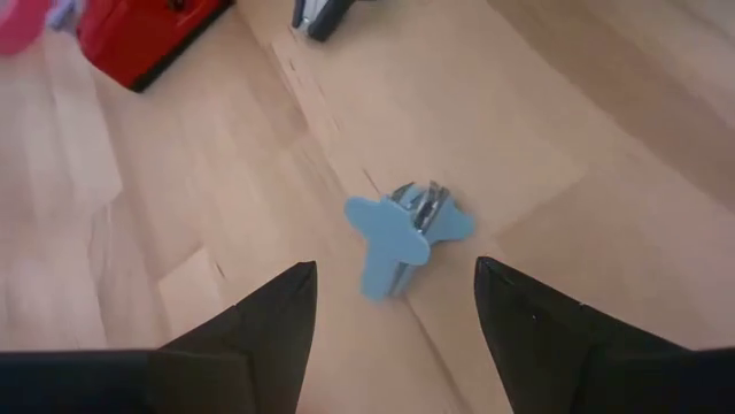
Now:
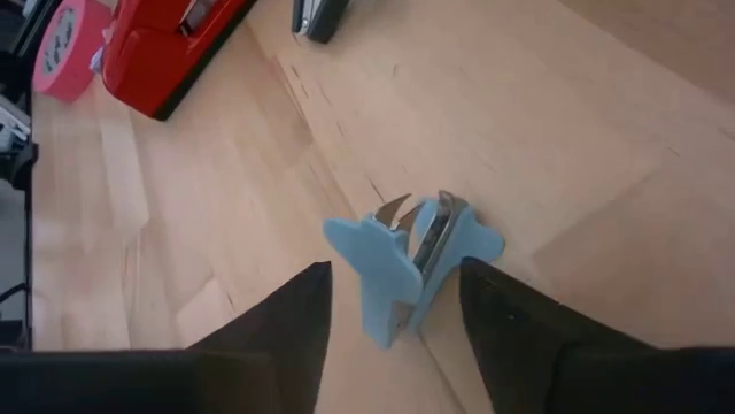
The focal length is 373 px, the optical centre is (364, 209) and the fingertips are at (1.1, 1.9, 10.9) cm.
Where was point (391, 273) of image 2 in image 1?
[402, 242]
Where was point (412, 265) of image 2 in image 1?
[422, 237]
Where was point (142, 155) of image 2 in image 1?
[112, 124]
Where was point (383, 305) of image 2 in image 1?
[388, 266]
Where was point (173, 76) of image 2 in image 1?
[157, 49]
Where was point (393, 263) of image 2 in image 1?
[405, 235]
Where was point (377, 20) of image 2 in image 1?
[372, 28]
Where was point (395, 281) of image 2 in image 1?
[405, 248]
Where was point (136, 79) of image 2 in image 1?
[118, 48]
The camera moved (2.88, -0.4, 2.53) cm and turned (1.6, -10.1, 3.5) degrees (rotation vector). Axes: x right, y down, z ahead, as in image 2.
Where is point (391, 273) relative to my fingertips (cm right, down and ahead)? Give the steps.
In image 1: (402, 242)
Lens distortion: small
Corrected for the turn = (402, 242) rotated by (-1.6, 10.1, -3.5) degrees = (473, 249)
Parallax in x = 473 - 391 = 82 px
Pixels from centre = 473 - 364 = 109 px
Depth = (focal length * move right - pixels from centre * move ahead) / parallax = (373 * 2.88 - 109 * 2.53) / 82 = (1074.24 - 275.77) / 82 = 798.47 / 82 = 9.7 cm
Right of the camera = (x - centre x) * depth / focal length = (391 - 364) * 9.7 / 373 = 0.7 cm
Down from the camera = (y - centre y) * depth / focal length = (273 - 209) * 9.7 / 373 = 1.7 cm
From the fingertips = (right, down, depth) - fingertips = (0.7, 1.7, 9.7) - (1.1, 1.9, 10.9) = (-0.4, -0.2, -1.2) cm
Between the fingers? yes
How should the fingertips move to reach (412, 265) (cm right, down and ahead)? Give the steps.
In image 1: (422, 237)
Lens distortion: small
Corrected for the turn = (422, 237) rotated by (-1.6, 10.1, -3.5) degrees = (494, 243)
Parallax in x = 494 - 412 = 82 px
Pixels from centre = 494 - 364 = 130 px
Depth = (focal length * move right - pixels from centre * move ahead) / parallax = (373 * 2.88 - 130 * 2.53) / 82 = (1074.24 - 328.9) / 82 = 745.34 / 82 = 9.1 cm
Right of the camera = (x - centre x) * depth / focal length = (412 - 364) * 9.1 / 373 = 1.2 cm
Down from the camera = (y - centre y) * depth / focal length = (265 - 209) * 9.1 / 373 = 1.4 cm
From the fingertips = (right, down, depth) - fingertips = (1.2, 1.4, 9.1) - (1.1, 1.9, 10.9) = (0.1, -0.5, -1.8) cm
Between the fingers? maybe
